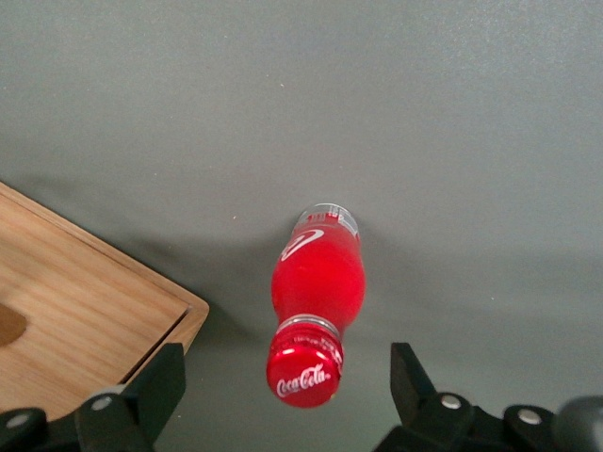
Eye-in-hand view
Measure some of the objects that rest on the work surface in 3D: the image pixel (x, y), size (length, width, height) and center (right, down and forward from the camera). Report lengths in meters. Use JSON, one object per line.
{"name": "red coca-cola bottle", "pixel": [318, 284], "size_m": [0.046, 0.036, 0.184], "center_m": [0.012, 0.021, 0.213]}

